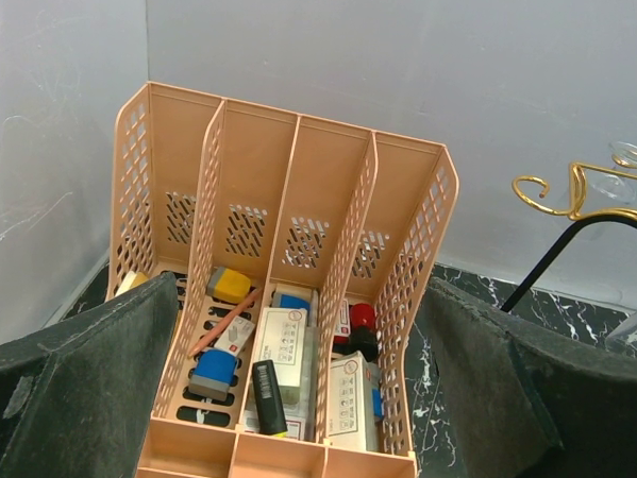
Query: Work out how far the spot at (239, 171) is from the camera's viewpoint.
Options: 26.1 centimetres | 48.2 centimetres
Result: 48.2 centimetres
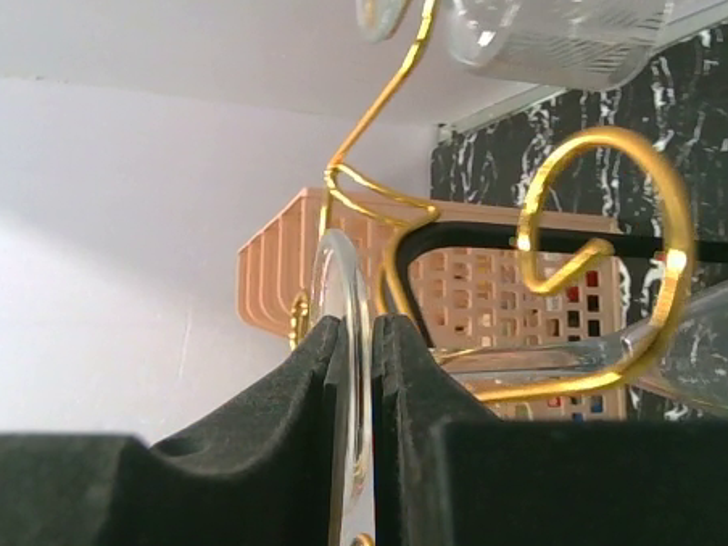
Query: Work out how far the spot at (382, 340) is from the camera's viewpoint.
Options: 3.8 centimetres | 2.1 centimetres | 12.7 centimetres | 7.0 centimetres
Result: 12.7 centimetres
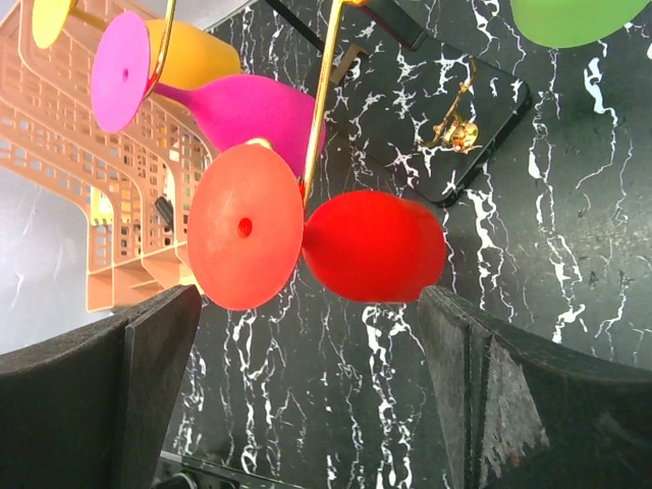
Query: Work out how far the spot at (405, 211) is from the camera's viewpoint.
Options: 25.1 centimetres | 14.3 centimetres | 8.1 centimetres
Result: 25.1 centimetres
